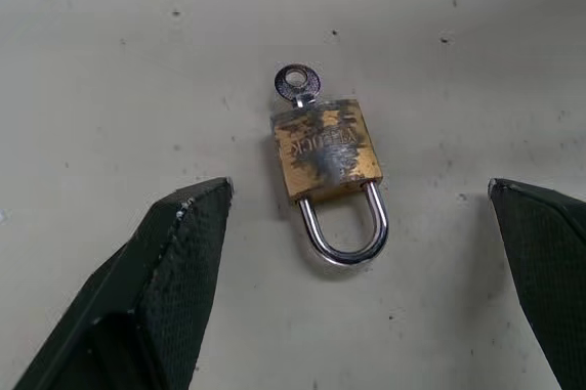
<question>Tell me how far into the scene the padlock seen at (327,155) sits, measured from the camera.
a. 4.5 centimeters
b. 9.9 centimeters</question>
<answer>b</answer>
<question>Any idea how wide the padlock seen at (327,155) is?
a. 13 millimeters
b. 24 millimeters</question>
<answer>b</answer>
